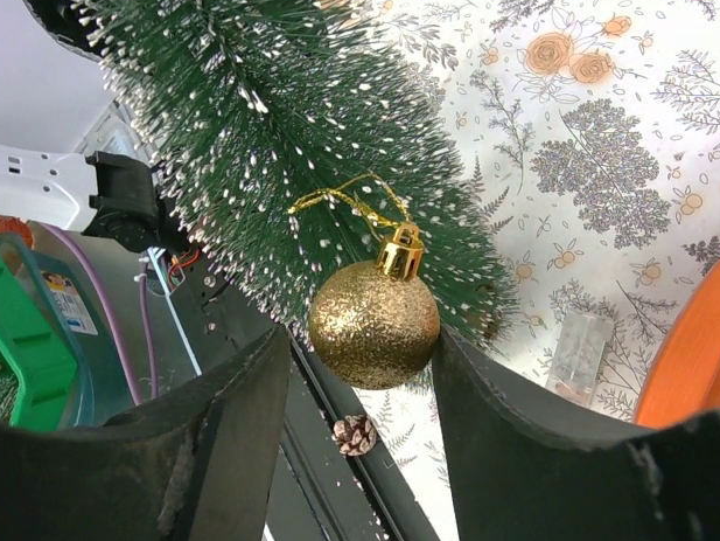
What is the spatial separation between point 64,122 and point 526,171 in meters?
0.706

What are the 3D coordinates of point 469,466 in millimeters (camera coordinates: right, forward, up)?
(24, 98, -43)

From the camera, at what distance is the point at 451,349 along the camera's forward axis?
119mm

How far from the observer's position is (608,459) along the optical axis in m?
0.044

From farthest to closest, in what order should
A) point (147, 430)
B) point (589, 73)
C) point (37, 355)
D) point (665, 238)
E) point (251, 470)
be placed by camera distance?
point (37, 355), point (589, 73), point (665, 238), point (251, 470), point (147, 430)

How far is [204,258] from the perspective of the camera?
567 millimetres

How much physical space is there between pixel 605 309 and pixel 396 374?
289 mm

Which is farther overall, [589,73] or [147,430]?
[589,73]

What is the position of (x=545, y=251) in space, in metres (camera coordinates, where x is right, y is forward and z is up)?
(0.156, 0.383, 0.016)

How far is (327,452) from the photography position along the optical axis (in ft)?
1.479

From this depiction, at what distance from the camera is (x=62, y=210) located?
43.0 centimetres

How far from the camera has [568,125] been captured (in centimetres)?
39.0

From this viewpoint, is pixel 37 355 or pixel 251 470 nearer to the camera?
pixel 251 470

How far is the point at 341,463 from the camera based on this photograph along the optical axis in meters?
0.442

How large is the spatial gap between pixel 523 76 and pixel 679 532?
445 mm

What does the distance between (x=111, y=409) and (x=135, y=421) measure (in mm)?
569

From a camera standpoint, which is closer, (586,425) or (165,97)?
(586,425)

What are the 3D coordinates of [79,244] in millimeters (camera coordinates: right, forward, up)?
(-436, 709, 40)

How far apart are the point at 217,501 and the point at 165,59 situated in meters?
0.118

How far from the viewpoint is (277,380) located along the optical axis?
129mm

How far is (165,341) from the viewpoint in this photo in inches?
22.95

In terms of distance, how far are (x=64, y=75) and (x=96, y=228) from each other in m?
0.354

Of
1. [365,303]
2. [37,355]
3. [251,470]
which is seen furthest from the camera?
[37,355]
